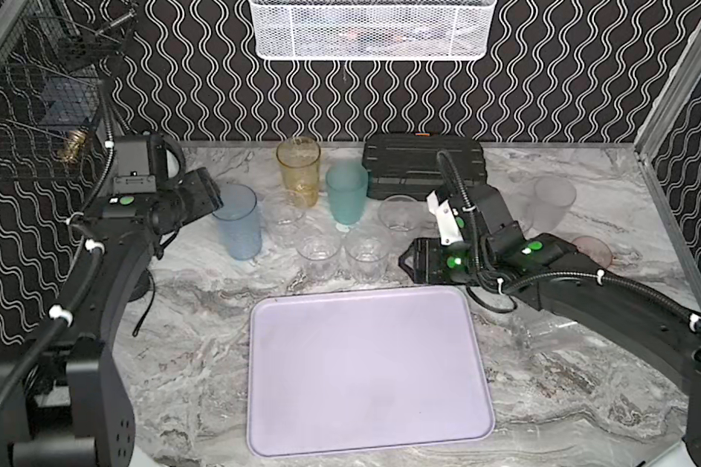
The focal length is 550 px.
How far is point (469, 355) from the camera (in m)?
0.92
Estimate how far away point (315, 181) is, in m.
1.06
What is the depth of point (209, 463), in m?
0.82
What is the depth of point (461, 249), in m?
0.75
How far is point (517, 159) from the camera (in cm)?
120.1
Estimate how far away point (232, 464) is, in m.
0.82
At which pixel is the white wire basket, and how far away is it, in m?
(354, 13), 0.615 m
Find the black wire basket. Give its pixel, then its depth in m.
(32, 96), 0.952 m
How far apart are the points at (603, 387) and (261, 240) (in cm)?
64.2
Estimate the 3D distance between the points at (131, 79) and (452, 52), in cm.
65.6
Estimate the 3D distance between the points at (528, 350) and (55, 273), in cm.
85.6
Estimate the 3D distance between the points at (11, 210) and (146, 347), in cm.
31.2
